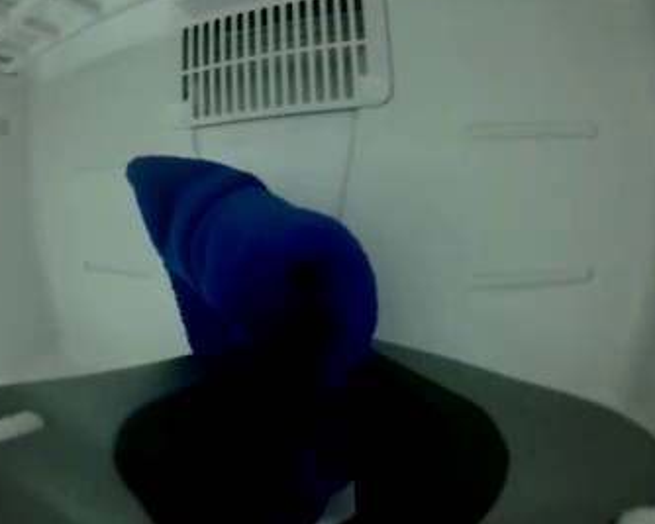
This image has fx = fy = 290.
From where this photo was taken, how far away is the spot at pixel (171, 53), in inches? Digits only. 4.4
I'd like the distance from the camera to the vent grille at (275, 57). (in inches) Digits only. 4.1
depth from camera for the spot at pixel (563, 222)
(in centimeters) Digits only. 10.2
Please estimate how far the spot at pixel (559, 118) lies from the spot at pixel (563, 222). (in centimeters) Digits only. 4.2
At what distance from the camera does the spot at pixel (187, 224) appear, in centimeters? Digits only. 8.7
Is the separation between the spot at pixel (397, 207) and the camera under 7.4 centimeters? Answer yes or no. no
